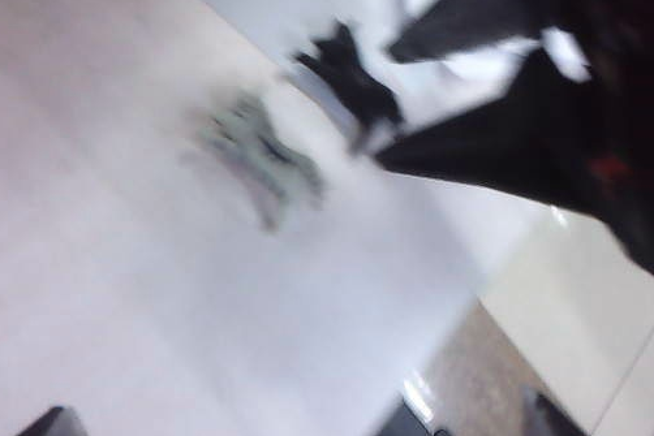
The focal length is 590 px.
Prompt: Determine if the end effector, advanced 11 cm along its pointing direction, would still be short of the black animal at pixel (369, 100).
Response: Yes.

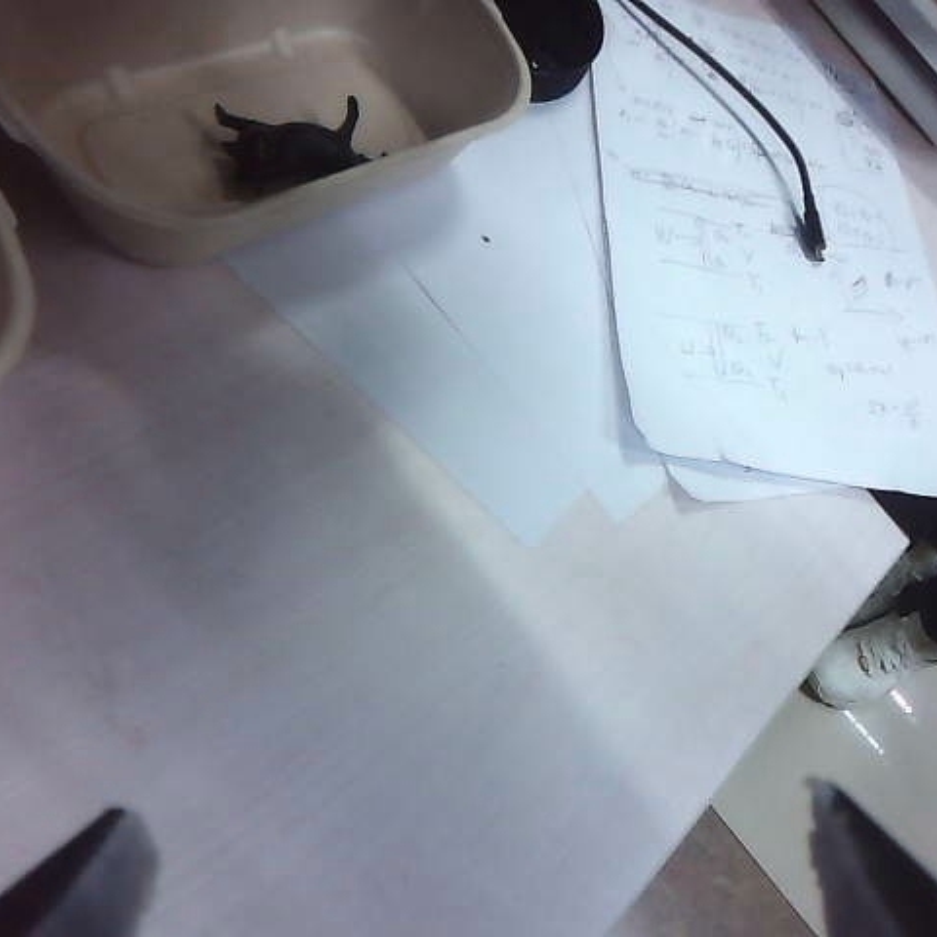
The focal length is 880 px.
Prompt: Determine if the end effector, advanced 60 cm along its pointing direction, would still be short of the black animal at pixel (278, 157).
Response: No.

